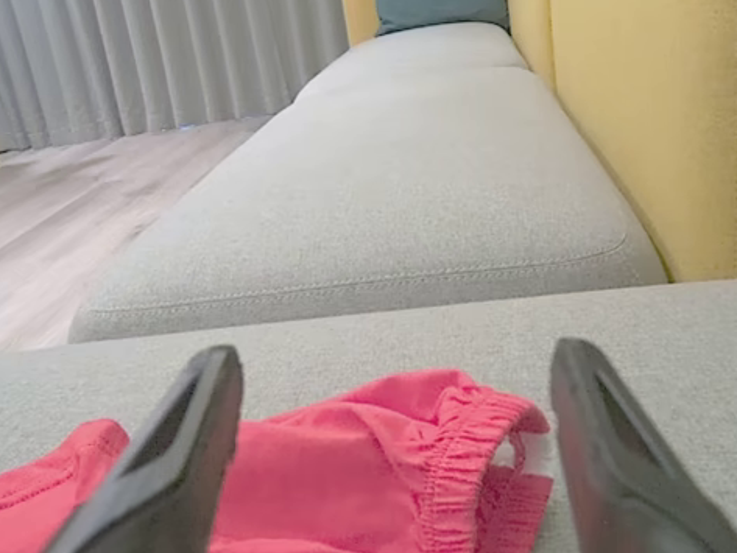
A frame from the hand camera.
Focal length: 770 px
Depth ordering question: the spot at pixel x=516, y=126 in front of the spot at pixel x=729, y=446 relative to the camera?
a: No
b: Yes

a

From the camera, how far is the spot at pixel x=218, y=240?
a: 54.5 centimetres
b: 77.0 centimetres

b

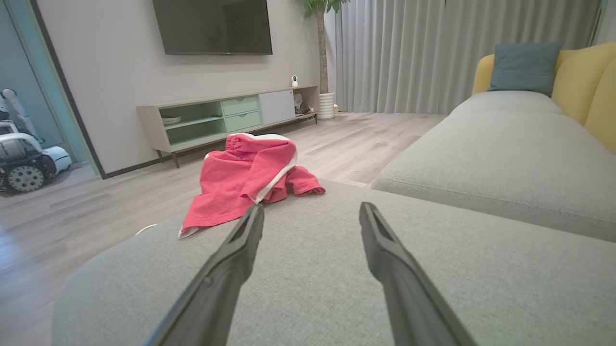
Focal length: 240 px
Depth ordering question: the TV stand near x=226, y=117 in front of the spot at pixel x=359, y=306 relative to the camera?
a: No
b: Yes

a

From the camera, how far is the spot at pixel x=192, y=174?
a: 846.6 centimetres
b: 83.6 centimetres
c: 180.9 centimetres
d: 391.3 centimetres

c

